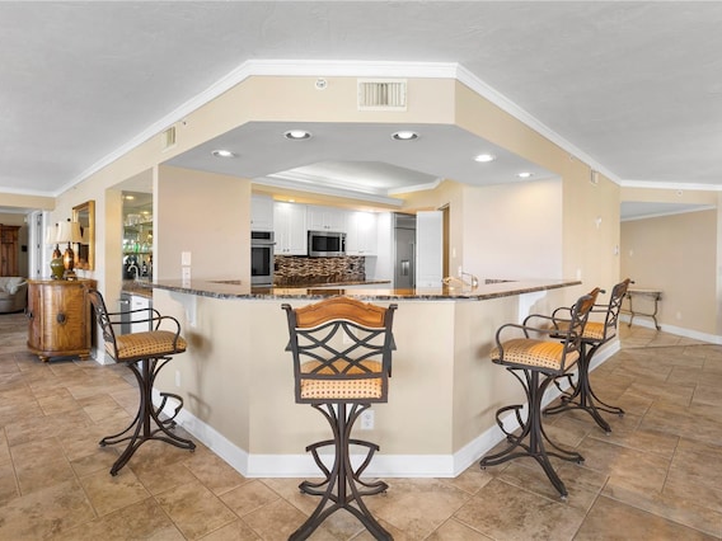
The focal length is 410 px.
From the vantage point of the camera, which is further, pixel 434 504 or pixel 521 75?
pixel 521 75

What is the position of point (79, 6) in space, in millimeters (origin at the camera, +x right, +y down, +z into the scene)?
(-1271, -1190, 1843)

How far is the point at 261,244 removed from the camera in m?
5.42

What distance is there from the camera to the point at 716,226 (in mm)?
6271

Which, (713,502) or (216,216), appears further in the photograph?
(216,216)

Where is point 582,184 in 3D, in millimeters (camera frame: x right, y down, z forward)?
(2344, -908, 4375)

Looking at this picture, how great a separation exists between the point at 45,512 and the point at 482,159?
344 cm

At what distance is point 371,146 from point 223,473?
7.44 ft

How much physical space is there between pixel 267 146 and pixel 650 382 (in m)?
4.35

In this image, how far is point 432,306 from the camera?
7.89 feet

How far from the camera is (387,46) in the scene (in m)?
2.17

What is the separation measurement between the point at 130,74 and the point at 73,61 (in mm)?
286

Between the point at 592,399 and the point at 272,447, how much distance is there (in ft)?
9.47

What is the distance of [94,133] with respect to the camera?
11.9ft

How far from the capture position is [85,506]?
6.75 ft

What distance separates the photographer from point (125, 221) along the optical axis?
18.3 ft

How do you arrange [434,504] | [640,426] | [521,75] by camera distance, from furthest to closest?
[640,426], [521,75], [434,504]

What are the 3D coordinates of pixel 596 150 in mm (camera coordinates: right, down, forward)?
(2416, -1232, 4242)

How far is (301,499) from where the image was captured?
2.13 m

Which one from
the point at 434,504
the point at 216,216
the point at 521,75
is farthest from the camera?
the point at 216,216

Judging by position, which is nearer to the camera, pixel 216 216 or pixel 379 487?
pixel 379 487

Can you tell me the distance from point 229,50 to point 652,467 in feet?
11.3

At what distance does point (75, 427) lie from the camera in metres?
3.02
